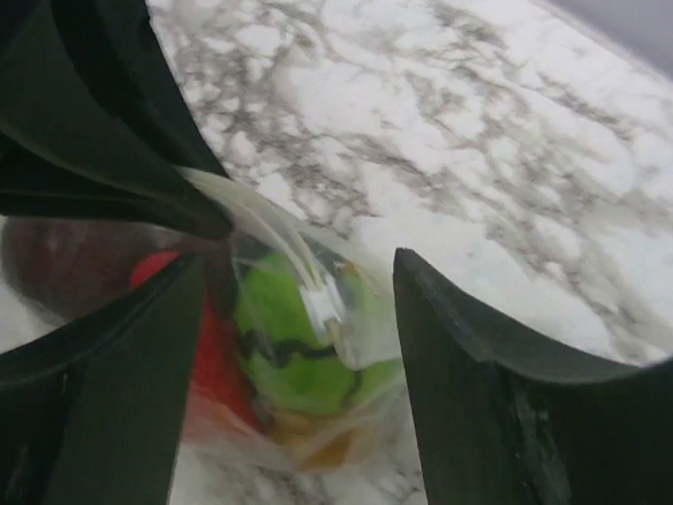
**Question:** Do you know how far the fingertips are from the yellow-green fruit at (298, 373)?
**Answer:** Around 0.086 m.

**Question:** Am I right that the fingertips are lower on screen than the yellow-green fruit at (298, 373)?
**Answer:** No.

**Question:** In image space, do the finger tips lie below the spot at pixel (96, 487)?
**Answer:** No.

